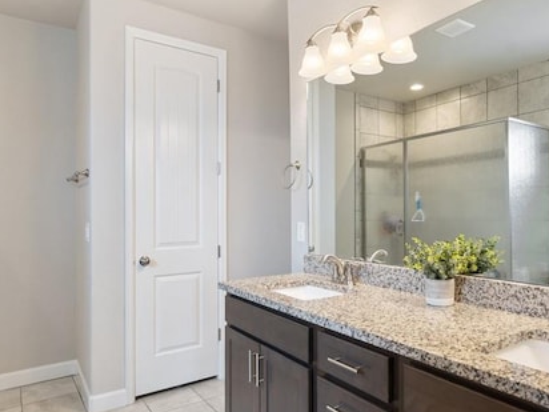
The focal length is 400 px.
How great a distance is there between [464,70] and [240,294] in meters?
1.37

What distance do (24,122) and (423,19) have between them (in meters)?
2.90

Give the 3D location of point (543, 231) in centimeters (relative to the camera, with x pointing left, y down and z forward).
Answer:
(-92, 9, 129)

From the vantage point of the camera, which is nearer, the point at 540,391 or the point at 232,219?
the point at 540,391

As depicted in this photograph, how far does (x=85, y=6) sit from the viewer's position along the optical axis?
281 centimetres

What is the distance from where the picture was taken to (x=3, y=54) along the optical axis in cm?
310

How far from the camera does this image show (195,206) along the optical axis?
298cm

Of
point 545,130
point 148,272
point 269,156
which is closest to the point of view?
point 545,130

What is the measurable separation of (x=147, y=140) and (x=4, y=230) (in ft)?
4.22

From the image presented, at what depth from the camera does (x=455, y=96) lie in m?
1.60

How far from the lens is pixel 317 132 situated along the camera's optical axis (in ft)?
7.64

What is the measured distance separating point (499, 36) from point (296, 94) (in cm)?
127

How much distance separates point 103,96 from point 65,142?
824 millimetres

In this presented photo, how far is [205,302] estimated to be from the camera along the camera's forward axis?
118 inches

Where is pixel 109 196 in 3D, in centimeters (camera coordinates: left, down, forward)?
(106, -6, 269)

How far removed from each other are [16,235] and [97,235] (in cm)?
90

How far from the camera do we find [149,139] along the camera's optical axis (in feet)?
9.28

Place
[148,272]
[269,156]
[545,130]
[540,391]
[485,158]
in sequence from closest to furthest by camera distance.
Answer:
1. [540,391]
2. [545,130]
3. [485,158]
4. [148,272]
5. [269,156]

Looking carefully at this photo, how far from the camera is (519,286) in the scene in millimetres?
1327

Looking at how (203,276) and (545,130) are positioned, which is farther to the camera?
(203,276)

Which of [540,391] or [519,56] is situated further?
[519,56]

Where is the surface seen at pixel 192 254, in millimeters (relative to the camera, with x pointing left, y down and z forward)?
(590, 354, 2952)

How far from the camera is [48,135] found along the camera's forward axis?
323cm
